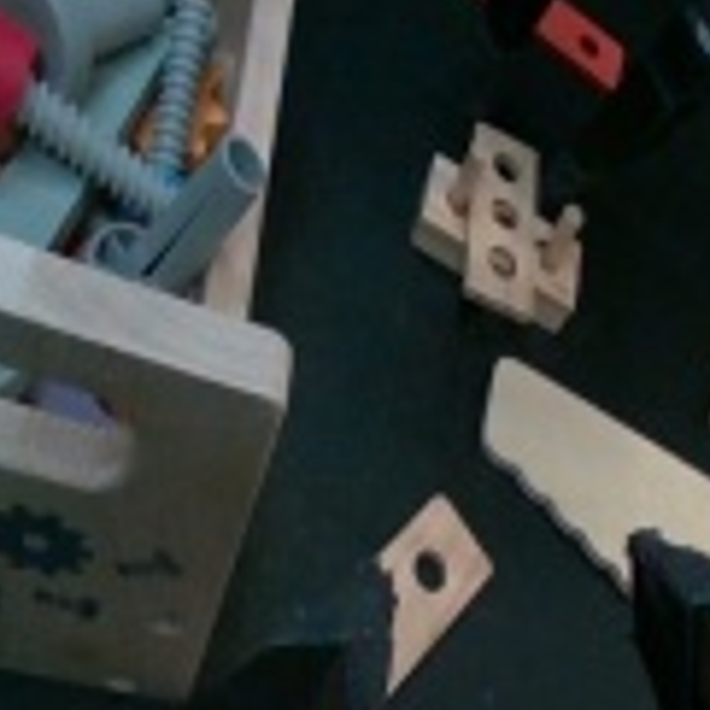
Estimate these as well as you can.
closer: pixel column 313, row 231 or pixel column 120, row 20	Pixel column 120, row 20
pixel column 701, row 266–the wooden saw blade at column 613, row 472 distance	4.7 in
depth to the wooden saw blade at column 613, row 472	13.8 in
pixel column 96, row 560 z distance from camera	8.5 in
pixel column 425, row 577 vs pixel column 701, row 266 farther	Pixel column 701, row 266
